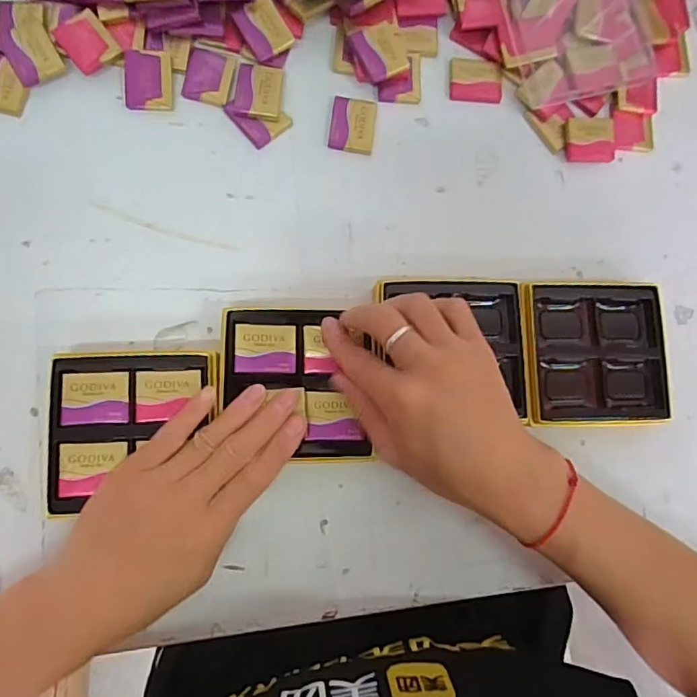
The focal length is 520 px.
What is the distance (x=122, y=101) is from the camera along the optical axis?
36.6cm

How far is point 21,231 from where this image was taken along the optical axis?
0.35m

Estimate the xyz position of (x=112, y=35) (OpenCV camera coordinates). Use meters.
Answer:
(-0.166, -0.220, 0.364)

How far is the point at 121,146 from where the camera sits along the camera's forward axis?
363mm

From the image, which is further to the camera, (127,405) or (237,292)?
(237,292)

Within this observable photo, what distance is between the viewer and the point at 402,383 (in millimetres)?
272

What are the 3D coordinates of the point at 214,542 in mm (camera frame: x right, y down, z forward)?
(-75, 108, 289)

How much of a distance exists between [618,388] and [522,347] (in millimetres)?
73

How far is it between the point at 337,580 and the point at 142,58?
0.38 m

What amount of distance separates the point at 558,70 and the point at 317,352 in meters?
0.28

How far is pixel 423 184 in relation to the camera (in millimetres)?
383

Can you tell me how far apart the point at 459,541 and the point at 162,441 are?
0.20 m

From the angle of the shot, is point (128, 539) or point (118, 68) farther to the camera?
point (118, 68)

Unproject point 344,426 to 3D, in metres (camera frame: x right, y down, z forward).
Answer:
(-0.002, 0.050, 0.330)

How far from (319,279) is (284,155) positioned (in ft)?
0.31

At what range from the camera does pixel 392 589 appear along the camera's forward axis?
13.42 inches

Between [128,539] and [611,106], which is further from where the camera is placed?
[611,106]

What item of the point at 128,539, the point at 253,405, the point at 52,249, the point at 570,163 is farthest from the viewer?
the point at 570,163

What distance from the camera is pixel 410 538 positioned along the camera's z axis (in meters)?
0.35

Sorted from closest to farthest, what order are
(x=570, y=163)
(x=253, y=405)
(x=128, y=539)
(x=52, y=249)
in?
(x=128, y=539), (x=253, y=405), (x=52, y=249), (x=570, y=163)

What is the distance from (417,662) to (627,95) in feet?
1.38

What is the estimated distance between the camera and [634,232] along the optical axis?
0.40 metres

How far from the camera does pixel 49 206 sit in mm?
350
